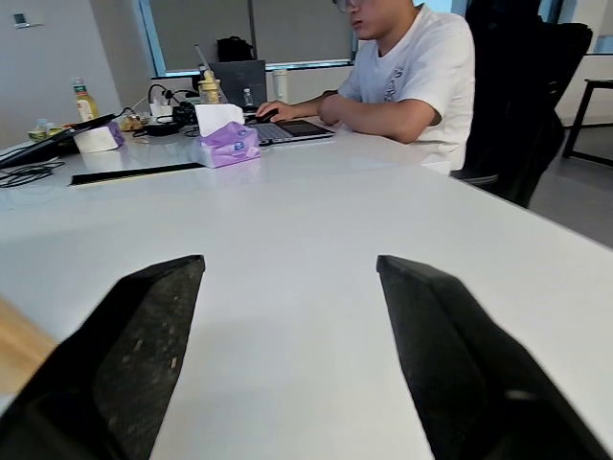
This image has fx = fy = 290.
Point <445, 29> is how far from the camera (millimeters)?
Approx. 700 millimeters.

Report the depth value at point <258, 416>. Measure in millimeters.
Approx. 142 millimeters.

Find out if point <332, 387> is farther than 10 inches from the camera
No.

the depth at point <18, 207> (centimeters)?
Approx. 43 centimeters.

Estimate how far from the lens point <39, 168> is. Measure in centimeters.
Approx. 65 centimeters.

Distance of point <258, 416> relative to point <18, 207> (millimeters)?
Approx. 518 millimeters.

